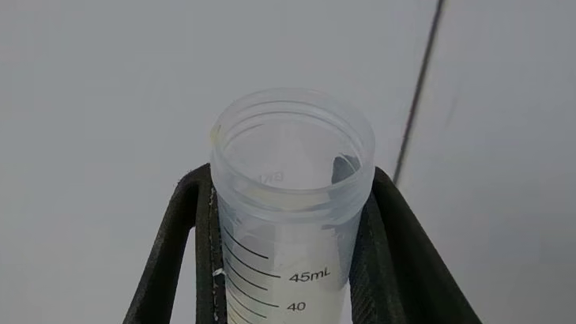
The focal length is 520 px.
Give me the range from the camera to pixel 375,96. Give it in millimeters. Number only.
288

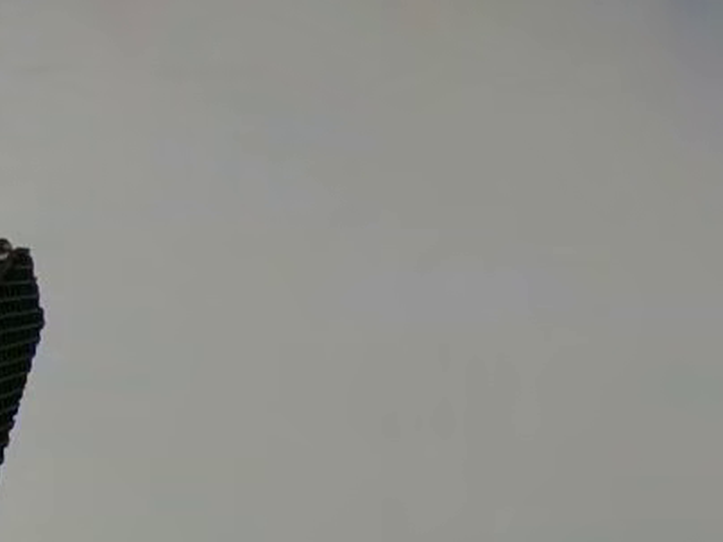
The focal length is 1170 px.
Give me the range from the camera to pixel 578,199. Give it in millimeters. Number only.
384

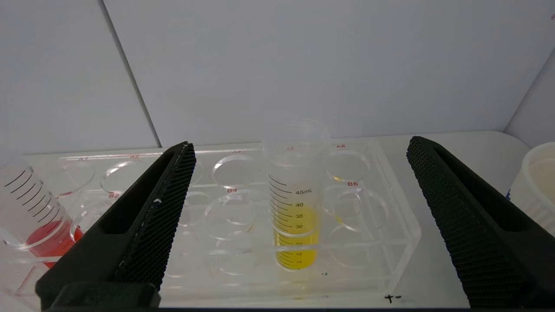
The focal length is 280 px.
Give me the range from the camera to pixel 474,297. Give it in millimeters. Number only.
81

